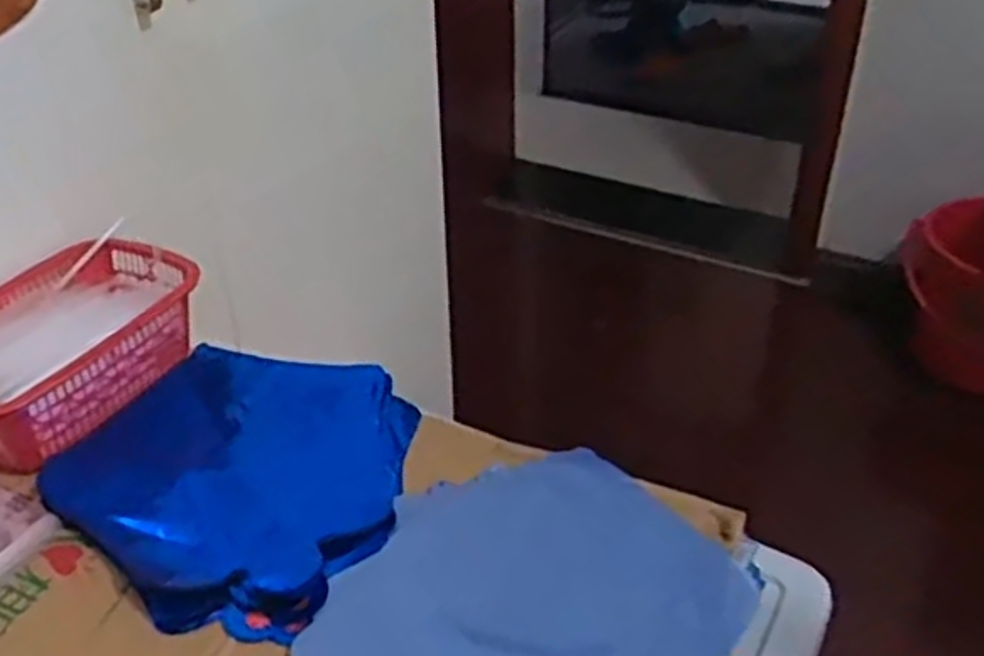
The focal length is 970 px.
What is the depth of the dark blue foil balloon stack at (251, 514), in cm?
68.3
